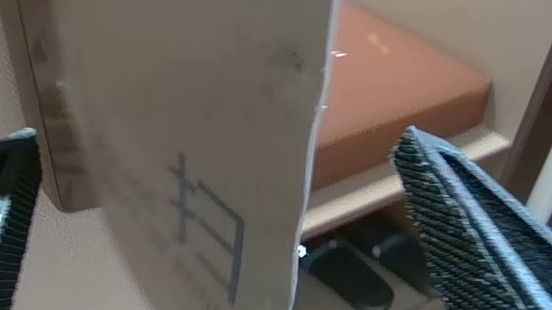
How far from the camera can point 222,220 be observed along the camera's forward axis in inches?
4.31

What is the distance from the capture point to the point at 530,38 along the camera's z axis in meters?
0.90

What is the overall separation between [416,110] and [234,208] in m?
0.80

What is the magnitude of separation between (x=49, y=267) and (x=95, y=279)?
0.02 meters

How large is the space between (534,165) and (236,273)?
1043 mm

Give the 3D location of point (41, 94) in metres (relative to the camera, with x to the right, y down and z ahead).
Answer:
(-0.066, -0.017, 0.152)

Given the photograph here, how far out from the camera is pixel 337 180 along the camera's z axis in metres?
0.84

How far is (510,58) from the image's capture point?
3.049 ft

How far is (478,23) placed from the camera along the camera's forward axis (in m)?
0.95

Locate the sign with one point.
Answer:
(180, 105)

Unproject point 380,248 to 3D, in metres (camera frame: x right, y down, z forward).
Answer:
(0.199, 0.190, 1.187)

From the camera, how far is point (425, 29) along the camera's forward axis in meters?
1.04

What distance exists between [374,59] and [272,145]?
2.989 feet

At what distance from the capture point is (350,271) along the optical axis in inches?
45.36

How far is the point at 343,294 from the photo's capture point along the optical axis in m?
1.12
